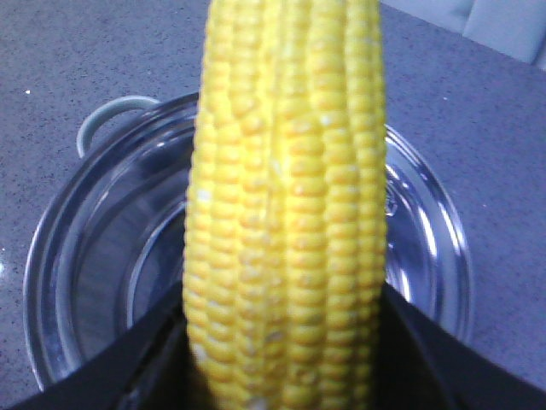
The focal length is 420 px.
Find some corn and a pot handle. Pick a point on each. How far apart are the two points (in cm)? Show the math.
Corn: at (283, 278), depth ≈ 8.0 cm
Pot handle: at (122, 104), depth ≈ 30.3 cm
Difference in the image plane ≈ 13.5 cm
Depth difference = 30.3 − 8.0 = 22.3 cm
Distance = √(difference in the image plane² + depth difference²) = √(13.5² + 22.3²) = 26.1 cm
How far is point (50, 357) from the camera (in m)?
0.211
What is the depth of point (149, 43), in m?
0.517
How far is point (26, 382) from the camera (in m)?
0.324
